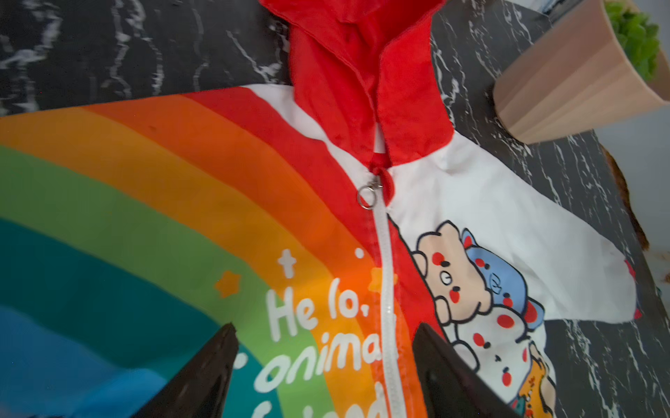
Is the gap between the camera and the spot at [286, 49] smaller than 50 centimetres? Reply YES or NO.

YES.

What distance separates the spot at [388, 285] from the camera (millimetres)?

200

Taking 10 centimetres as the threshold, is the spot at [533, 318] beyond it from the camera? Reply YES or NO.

YES.

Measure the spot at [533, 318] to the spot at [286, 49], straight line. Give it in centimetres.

34.3

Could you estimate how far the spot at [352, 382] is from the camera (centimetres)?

17.2

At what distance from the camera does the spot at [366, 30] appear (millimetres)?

241

